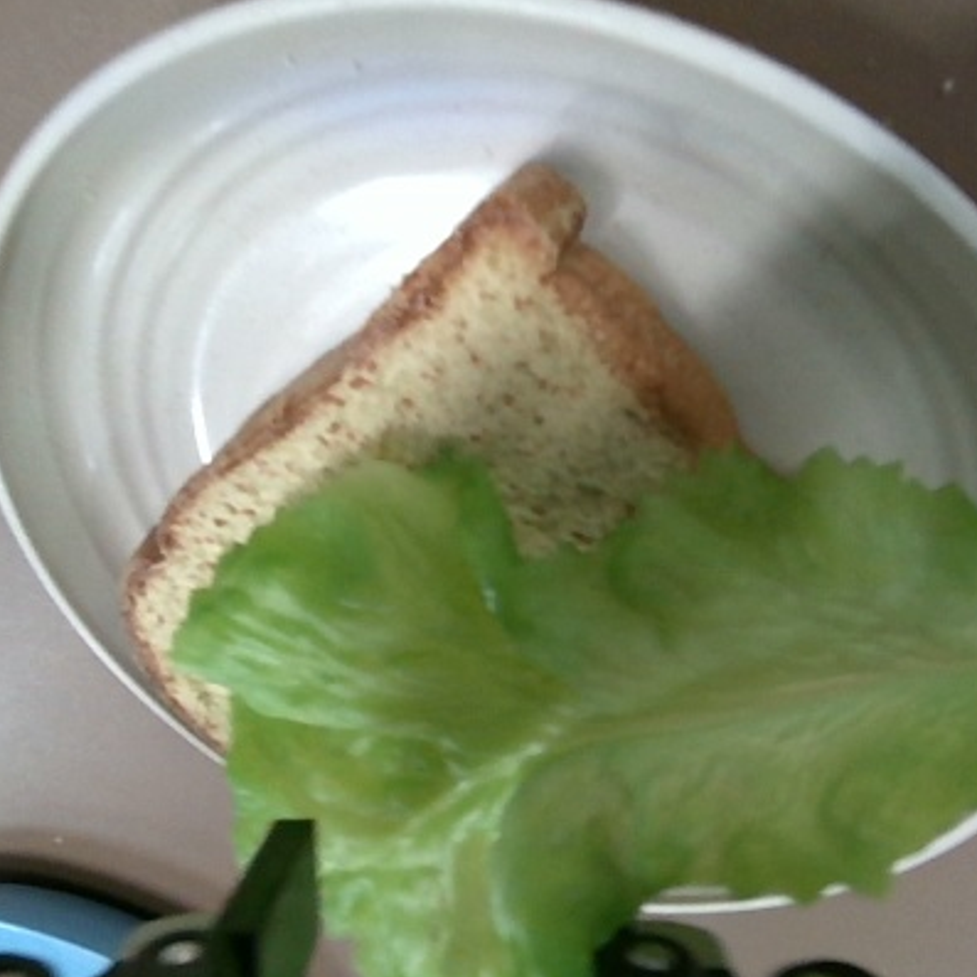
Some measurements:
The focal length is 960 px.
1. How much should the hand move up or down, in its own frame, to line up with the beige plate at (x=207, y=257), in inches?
Go 4.2 in up.
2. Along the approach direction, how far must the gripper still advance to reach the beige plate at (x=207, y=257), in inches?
That'd be 0.4 in.
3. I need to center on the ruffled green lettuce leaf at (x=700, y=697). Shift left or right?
Confirmed: right.
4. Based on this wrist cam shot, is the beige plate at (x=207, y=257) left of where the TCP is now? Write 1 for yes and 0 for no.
1
